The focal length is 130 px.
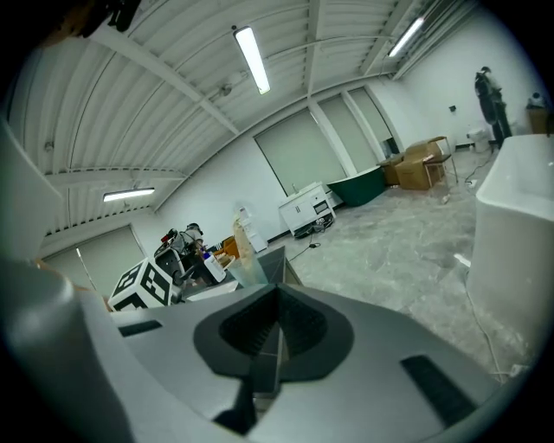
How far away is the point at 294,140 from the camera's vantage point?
2.801 m

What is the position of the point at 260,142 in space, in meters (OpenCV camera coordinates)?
(-0.373, -1.898, 2.885)

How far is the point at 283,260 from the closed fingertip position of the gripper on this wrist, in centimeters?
32.8

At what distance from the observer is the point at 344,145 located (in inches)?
104.33

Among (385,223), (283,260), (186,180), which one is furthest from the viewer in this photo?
(186,180)

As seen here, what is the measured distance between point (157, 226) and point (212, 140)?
3343 millimetres

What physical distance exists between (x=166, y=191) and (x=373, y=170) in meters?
5.332

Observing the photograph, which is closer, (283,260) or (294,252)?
(283,260)

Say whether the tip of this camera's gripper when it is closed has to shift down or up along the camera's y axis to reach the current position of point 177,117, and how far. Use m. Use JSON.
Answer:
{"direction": "up", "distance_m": 1.698}

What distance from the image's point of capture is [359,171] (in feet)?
8.973

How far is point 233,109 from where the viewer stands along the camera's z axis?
6.620ft

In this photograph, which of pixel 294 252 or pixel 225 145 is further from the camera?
pixel 225 145

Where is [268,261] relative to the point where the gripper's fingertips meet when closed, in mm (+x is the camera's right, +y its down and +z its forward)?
(-22, 105, 376)

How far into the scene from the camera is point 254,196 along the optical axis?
311.2 centimetres

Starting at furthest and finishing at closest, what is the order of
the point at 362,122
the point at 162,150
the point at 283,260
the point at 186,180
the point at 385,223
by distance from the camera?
the point at 186,180, the point at 362,122, the point at 162,150, the point at 385,223, the point at 283,260

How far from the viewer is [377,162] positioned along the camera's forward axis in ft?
8.601

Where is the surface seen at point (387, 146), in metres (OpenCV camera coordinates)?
(2.877, -1.915, 2.510)

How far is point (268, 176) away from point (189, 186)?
231.4 centimetres

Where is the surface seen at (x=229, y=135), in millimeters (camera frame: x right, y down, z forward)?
(-1096, -2007, 2668)

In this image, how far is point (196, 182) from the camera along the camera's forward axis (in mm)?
3202

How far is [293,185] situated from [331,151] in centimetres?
124.5

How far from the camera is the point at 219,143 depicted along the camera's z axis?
2742 millimetres

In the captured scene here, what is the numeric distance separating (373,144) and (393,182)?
3.843 ft

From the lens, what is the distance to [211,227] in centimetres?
340.2

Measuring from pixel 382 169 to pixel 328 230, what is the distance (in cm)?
178.8

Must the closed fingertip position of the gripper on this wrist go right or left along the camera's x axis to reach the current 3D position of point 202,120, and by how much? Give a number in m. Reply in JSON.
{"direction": "left", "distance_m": 1.340}

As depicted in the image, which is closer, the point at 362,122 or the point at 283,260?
the point at 283,260
